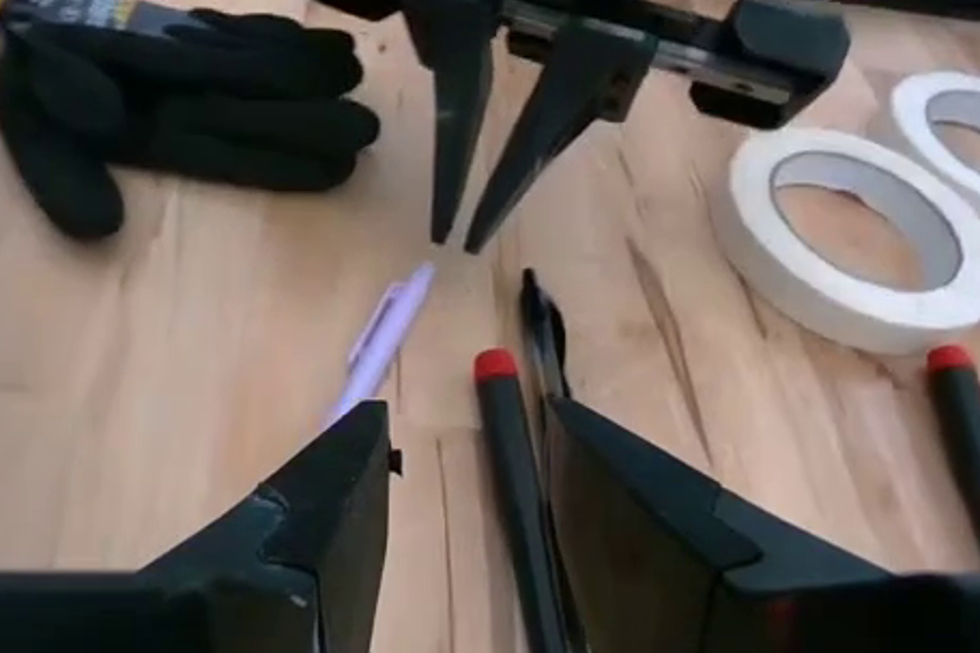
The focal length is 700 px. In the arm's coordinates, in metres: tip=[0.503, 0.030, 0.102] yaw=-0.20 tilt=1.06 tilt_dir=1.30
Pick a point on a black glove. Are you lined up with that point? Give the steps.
Black glove: pixel (207, 102)
Where the gripper would land if lowered vertically: (413, 623)
Error right in the picture ≈ -0.083 m
Error up in the picture ≈ 0.177 m
Picture right, in the arm's axes = (cos(yaw), sin(yaw)) = (cos(-0.20), sin(-0.20)) = (0.980, -0.199)
Picture up, in the arm's axes = (-sin(yaw), cos(yaw)) = (0.199, 0.980)
Move = error right × picture right + error up × picture up = -0.083 × (0.980, -0.199) + 0.177 × (0.199, 0.980) = (-0.046, 0.190) m
Goal = tip + move = (0.503, 0.030) + (-0.046, 0.190) = (0.457, 0.220) m
Length of the move = √((-0.046)² + 0.190²) = 0.195 m
Lined up (within 0.02 m)? 0.195 ≥ 0.02, so no
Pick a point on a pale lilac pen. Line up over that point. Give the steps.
Pale lilac pen: pixel (375, 349)
Where the gripper would land if lowered vertically: (413, 623)
Error right in the picture ≈ -0.014 m
Error up in the picture ≈ 0.087 m
Picture right, in the arm's axes = (cos(yaw), sin(yaw)) = (cos(-0.20), sin(-0.20)) = (0.980, -0.199)
Picture up, in the arm's axes = (-sin(yaw), cos(yaw)) = (0.199, 0.980)
Move = error right × picture right + error up × picture up = -0.014 × (0.980, -0.199) + 0.087 × (0.199, 0.980) = (0.004, 0.088) m
Goal = tip + move = (0.503, 0.030) + (0.004, 0.088) = (0.507, 0.118) m
Length of the move = √(0.004² + 0.088²) = 0.088 m
Already lined up (within 0.02 m)? 0.088 ≥ 0.02, so no
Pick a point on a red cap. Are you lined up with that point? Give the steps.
Red cap: pixel (493, 366)
Where the gripper would land if lowered vertically: (413, 623)
Error right in the picture ≈ 0.024 m
Error up in the picture ≈ 0.074 m
Picture right, in the arm's axes = (cos(yaw), sin(yaw)) = (cos(-0.20), sin(-0.20)) = (0.980, -0.199)
Picture up, in the arm's axes = (-sin(yaw), cos(yaw)) = (0.199, 0.980)
Move = error right × picture right + error up × picture up = 0.024 × (0.980, -0.199) + 0.074 × (0.199, 0.980) = (0.038, 0.068) m
Goal = tip + move = (0.503, 0.030) + (0.038, 0.068) = (0.541, 0.098) m
Length of the move = √(0.038² + 0.068²) = 0.078 m
Lined up (within 0.02 m)? 0.078 ≥ 0.02, so no
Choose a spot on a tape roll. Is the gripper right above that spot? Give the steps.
Tape roll: pixel (886, 321)
Where the gripper would land if lowered vertically: (413, 623)
Error right in the picture ≈ 0.173 m
Error up in the picture ≈ 0.104 m
Picture right, in the arm's axes = (cos(yaw), sin(yaw)) = (cos(-0.20), sin(-0.20)) = (0.980, -0.199)
Picture up, in the arm's axes = (-sin(yaw), cos(yaw)) = (0.199, 0.980)
Move = error right × picture right + error up × picture up = 0.173 × (0.980, -0.199) + 0.104 × (0.199, 0.980) = (0.190, 0.067) m
Goal = tip + move = (0.503, 0.030) + (0.190, 0.067) = (0.693, 0.097) m
Length of the move = √(0.190² + 0.067²) = 0.201 m
Lined up (within 0.02 m)? 0.201 ≥ 0.02, so no
